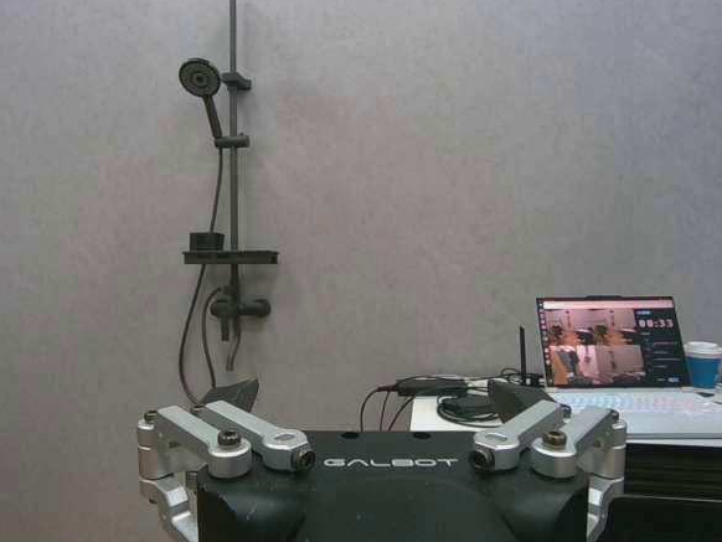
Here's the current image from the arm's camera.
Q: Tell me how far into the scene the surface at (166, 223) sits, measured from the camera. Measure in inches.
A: about 63.0 in
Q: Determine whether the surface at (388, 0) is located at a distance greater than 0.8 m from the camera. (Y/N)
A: Y
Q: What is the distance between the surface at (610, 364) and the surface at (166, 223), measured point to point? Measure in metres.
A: about 1.375 m
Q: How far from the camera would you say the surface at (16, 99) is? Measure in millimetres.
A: about 1677 mm
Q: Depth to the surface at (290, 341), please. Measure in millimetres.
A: about 1549 mm
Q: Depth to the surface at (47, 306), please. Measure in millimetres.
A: about 1671 mm
